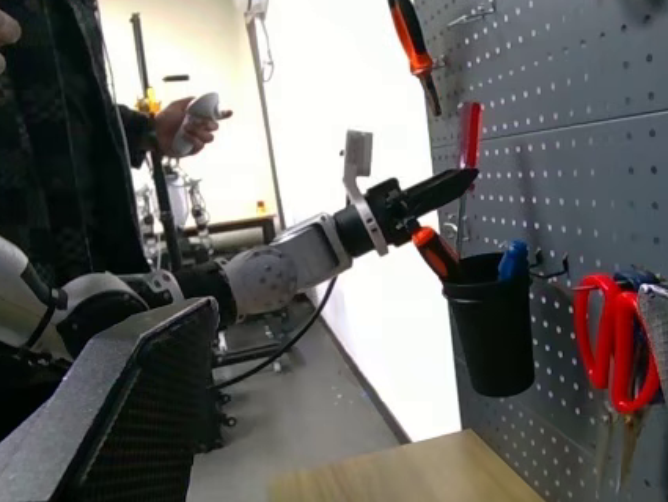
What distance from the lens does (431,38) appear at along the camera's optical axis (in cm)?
74.2

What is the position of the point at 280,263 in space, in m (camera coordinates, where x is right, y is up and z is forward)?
(-0.045, -0.011, 0.538)

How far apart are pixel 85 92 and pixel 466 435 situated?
699mm

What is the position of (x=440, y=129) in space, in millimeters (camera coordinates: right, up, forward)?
(133, 149, 763)

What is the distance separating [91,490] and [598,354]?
383mm

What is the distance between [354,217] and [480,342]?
0.504 feet

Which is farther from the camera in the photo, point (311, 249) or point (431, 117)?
point (431, 117)

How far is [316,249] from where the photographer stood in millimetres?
551

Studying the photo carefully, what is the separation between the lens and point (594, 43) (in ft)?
1.42

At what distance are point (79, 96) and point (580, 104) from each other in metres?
0.68

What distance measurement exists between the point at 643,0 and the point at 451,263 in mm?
246

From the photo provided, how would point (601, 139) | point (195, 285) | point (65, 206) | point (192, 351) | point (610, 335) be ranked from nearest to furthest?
1. point (192, 351)
2. point (610, 335)
3. point (601, 139)
4. point (195, 285)
5. point (65, 206)

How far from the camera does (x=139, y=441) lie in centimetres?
7.2

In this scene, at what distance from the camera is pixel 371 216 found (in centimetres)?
54.4

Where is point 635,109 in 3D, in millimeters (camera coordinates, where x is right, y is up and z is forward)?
(200, 94, 399)

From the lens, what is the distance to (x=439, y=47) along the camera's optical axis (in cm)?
71.9

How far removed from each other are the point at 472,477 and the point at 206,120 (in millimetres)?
666

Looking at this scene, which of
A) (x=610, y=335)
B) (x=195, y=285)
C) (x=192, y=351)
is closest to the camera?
(x=192, y=351)

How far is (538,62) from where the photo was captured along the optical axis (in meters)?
0.51

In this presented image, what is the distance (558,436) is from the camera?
1.916 ft

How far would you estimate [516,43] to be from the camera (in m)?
0.55

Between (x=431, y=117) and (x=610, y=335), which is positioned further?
(x=431, y=117)

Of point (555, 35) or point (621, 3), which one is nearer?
point (621, 3)
